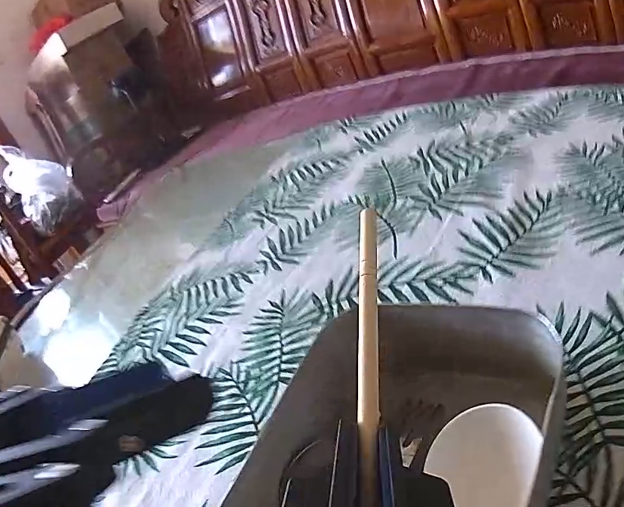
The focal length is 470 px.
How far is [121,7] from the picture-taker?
1.810 meters

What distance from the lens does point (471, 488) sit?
0.165 meters

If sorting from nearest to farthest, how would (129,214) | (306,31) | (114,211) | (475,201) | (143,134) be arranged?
(475,201)
(129,214)
(306,31)
(114,211)
(143,134)

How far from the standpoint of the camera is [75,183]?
1.589 metres

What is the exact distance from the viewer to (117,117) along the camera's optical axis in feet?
5.632

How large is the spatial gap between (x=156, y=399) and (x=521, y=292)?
0.724 feet

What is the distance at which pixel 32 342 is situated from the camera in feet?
2.048

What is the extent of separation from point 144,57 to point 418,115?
170.7cm

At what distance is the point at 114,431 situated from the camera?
4.77 inches

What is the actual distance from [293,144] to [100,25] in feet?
5.052

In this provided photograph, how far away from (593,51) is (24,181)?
6.674 feet

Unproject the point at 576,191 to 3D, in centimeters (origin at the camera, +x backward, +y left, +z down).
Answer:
(-31.9, -20.2, -5.5)

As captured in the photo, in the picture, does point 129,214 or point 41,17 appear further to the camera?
point 41,17

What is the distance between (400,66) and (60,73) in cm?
137.1

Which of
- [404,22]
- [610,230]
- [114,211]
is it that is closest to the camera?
[610,230]

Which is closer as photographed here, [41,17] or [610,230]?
[610,230]

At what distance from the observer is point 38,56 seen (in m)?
1.633

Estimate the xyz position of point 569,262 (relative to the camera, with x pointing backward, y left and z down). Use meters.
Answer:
(-0.266, -0.163, 0.002)

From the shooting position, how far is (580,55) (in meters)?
0.840

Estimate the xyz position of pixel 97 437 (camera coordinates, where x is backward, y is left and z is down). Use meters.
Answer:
(-0.114, 0.062, 0.049)

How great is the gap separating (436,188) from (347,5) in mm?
1086

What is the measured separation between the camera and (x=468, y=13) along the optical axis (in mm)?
1050

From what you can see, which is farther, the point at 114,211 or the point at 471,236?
the point at 114,211
